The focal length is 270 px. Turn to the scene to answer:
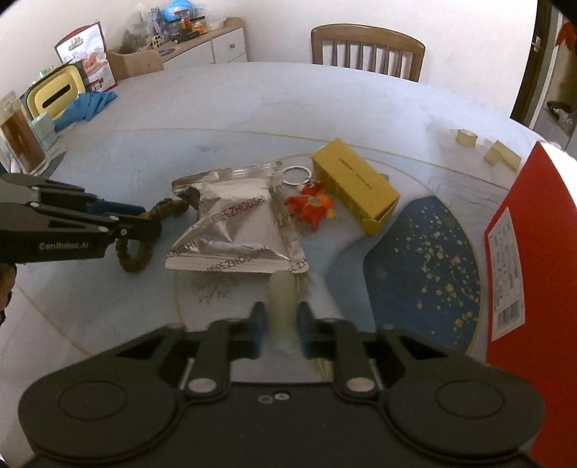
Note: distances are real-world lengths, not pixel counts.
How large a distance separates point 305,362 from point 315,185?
0.145 metres

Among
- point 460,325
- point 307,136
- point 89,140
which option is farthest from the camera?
point 89,140

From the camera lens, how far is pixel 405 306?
17.0 cm

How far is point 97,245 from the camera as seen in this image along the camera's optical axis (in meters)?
0.134

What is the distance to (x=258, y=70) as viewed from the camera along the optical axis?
1.498ft

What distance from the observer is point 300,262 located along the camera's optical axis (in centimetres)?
19.2

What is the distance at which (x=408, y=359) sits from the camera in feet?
0.217

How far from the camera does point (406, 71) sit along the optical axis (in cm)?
84.9

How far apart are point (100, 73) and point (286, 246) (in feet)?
2.540

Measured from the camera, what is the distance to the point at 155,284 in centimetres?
19.3

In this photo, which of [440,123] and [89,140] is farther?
[89,140]

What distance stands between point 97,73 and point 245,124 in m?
0.601

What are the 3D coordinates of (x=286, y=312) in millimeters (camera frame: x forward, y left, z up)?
(134, -2, -34)

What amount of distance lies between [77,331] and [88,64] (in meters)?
0.742

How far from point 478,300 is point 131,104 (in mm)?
635

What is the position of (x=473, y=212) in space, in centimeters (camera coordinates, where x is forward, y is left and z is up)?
(21.7, -18.9, 3.3)

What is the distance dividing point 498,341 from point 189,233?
0.746ft

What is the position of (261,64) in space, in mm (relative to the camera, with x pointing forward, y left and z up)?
(486, 47, 395)

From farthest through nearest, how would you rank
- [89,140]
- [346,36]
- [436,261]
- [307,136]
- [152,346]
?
[346,36]
[89,140]
[307,136]
[436,261]
[152,346]

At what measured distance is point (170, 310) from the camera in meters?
0.179

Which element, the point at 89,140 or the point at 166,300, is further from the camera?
the point at 89,140

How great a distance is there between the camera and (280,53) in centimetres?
99.9
